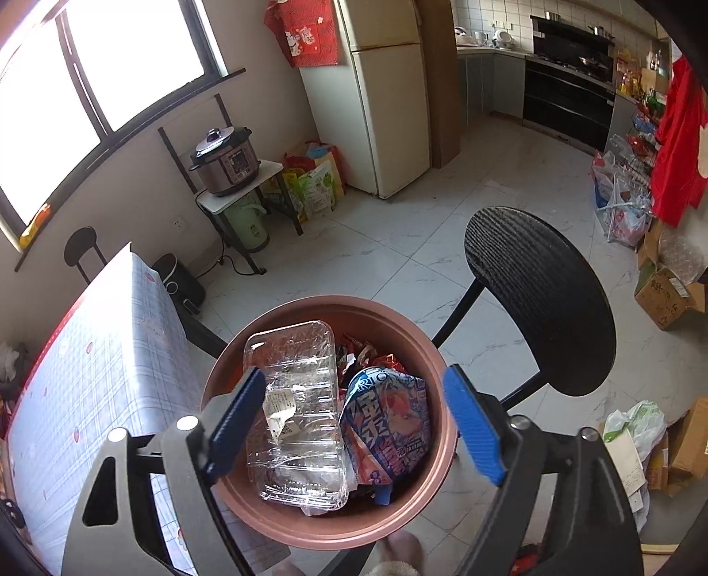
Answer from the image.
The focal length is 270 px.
**Which of the spot at pixel column 511, row 135 and the spot at pixel column 295, row 142 is at the greater distance from the camera?**
spot at pixel column 511, row 135

**Which of the spot at pixel column 397, row 296 and the spot at pixel column 396, row 177 is at the greater distance from the camera?**
spot at pixel column 396, row 177

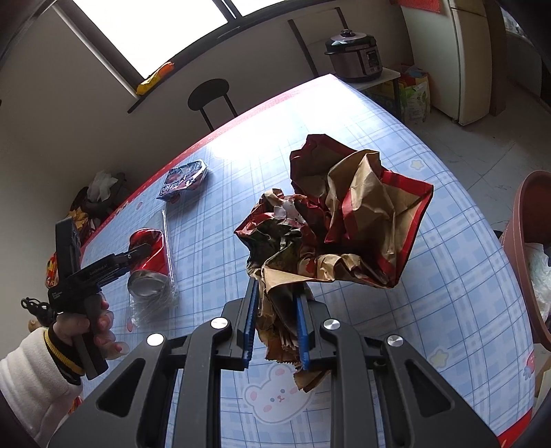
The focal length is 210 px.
**Which of the spot at pixel column 123, row 224 and the spot at pixel column 137, row 181 is at the greater distance from the camera?**
spot at pixel column 137, row 181

**Which of the spot at pixel column 315, row 225 and the spot at pixel column 386, row 226 is at the greater distance from the camera?**
spot at pixel column 315, row 225

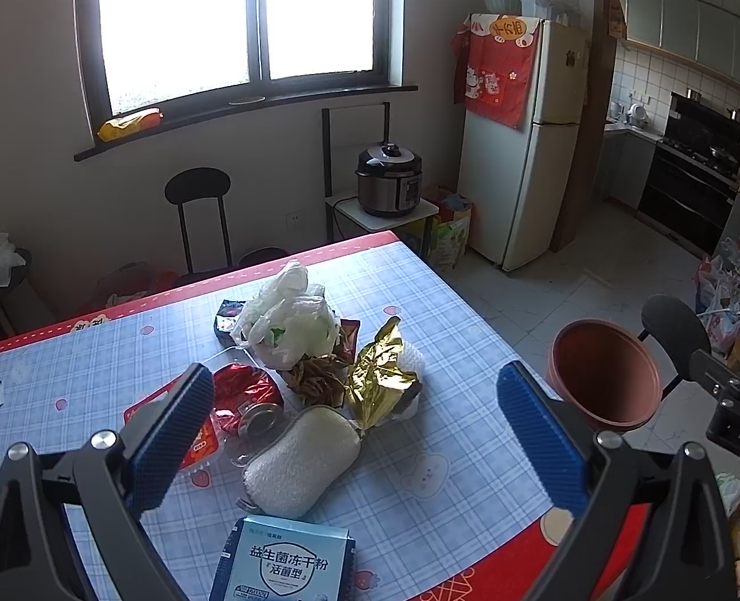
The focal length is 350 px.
**Which of the spot at pixel column 102, row 225 and the spot at pixel column 374, row 400 is at the greater distance from the camera?**
spot at pixel column 102, row 225

**Which of the spot at pixel column 203, row 25 and the spot at pixel column 333, row 516 is at the greater distance from the camera?**
spot at pixel column 203, row 25

